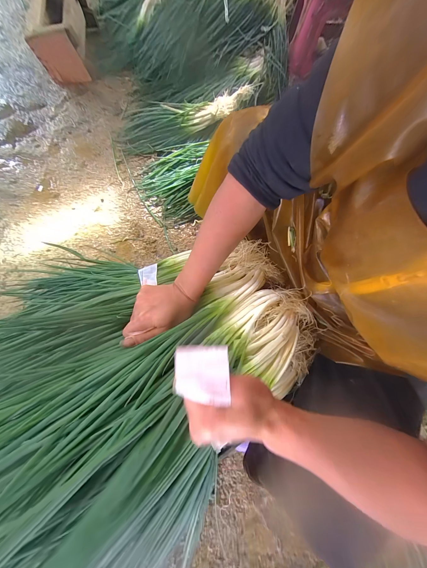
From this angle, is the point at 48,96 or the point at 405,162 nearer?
the point at 405,162

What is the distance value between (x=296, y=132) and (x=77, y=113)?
108.6 cm

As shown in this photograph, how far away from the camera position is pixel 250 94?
69.0cm

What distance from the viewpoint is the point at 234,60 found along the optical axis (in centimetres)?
73.3

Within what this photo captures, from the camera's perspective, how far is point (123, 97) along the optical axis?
86.9 centimetres

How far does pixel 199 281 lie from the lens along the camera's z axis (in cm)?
32.7

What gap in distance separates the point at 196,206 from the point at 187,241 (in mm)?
280

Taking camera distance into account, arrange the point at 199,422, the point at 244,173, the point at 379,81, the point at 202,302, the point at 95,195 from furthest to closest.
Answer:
the point at 95,195 → the point at 202,302 → the point at 244,173 → the point at 199,422 → the point at 379,81

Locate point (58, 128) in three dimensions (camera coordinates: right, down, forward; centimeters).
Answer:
(-62.6, -64.1, 84.7)

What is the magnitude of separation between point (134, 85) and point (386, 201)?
1.165 m

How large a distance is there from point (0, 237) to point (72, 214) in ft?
0.829

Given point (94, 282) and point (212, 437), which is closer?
point (212, 437)

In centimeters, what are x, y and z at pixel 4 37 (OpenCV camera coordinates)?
(-97.9, -116.8, 95.9)

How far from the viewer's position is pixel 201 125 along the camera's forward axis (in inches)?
28.25

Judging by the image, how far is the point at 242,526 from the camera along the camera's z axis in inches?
23.82

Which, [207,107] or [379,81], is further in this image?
[207,107]

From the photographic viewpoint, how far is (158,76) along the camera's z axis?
32.04 inches

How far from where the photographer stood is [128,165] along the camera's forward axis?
31.47 inches

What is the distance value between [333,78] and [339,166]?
0.206ft

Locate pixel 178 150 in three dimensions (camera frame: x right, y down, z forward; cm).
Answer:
(-12.2, -48.0, 73.0)

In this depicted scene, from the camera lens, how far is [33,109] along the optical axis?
2.877 feet

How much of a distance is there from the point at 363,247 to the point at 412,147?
79 mm

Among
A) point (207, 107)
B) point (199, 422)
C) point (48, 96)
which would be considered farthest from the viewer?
point (48, 96)
